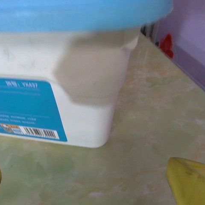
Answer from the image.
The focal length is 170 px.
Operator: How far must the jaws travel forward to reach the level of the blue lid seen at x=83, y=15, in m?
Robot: 0.012 metres ahead.
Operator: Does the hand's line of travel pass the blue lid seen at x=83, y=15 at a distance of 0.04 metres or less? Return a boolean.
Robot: false
